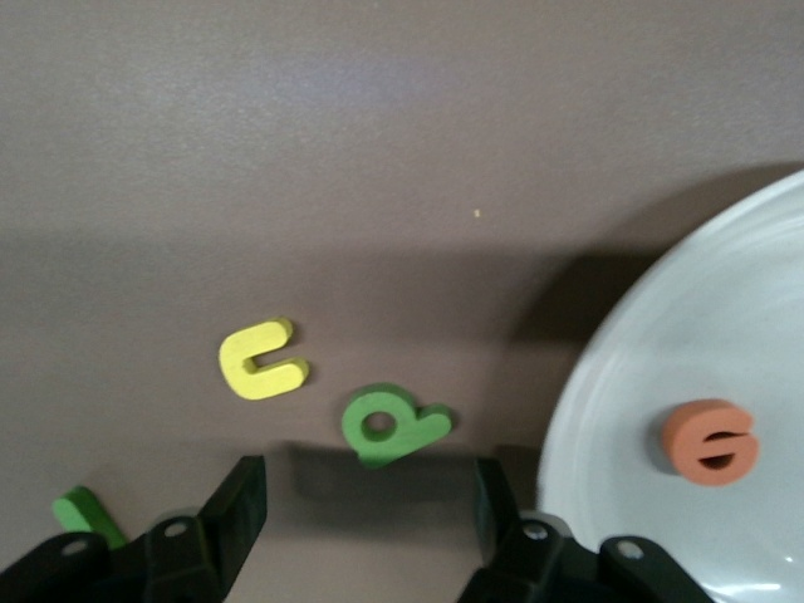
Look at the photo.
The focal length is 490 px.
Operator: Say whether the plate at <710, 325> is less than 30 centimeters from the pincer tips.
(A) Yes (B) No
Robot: A
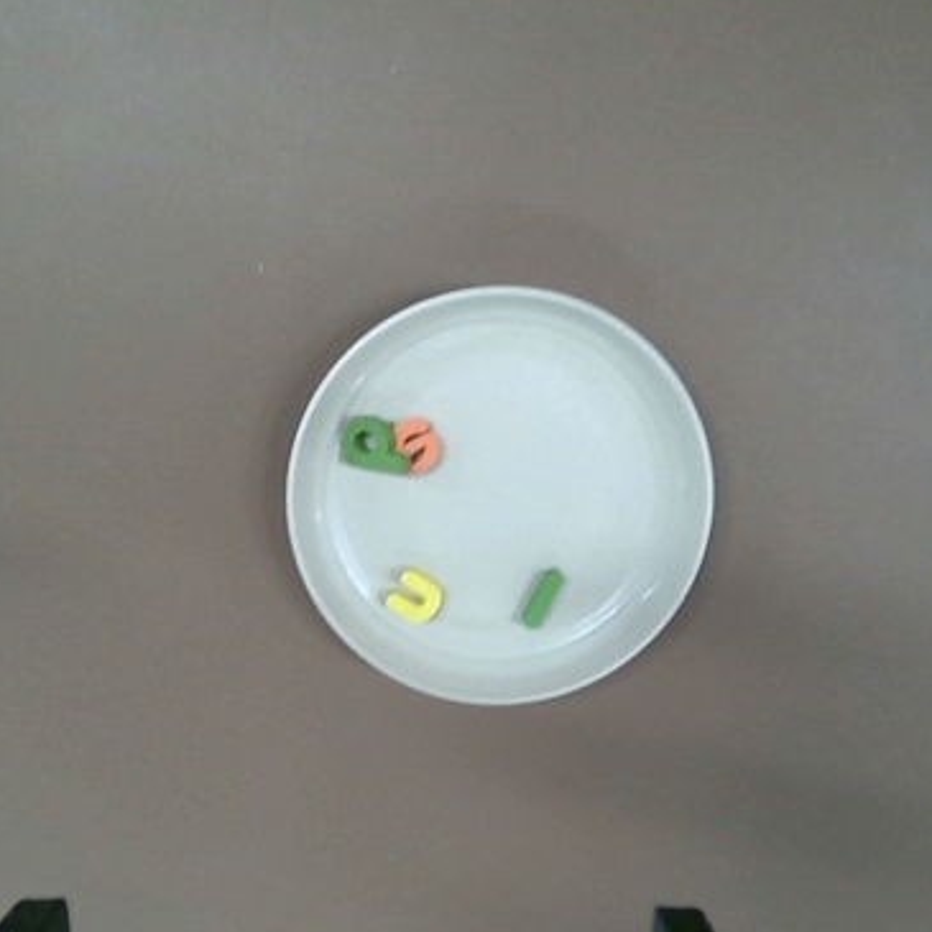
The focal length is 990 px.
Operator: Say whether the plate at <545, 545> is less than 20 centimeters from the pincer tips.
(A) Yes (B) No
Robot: B
